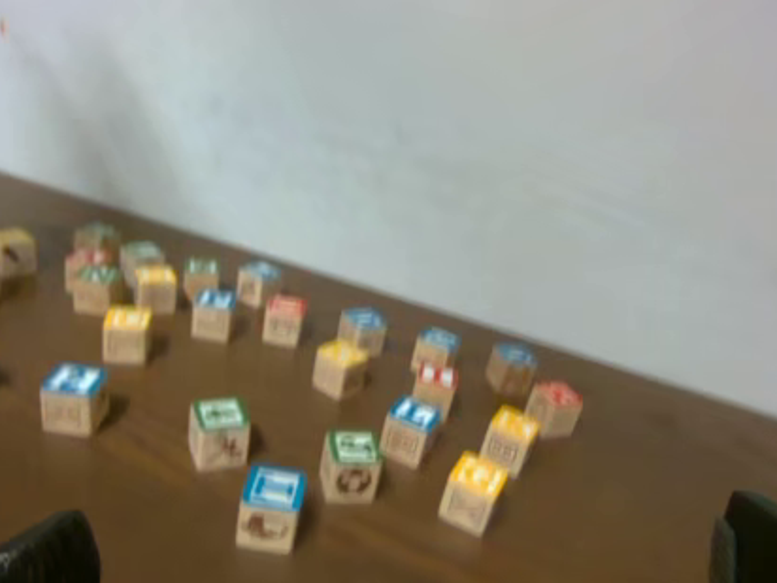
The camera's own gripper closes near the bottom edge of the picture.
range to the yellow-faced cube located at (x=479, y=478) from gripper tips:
28.2 centimetres
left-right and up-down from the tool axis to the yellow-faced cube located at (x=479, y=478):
4.9 centimetres right, 16.0 centimetres down
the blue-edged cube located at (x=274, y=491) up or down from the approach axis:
down
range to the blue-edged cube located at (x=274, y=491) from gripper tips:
23.9 centimetres
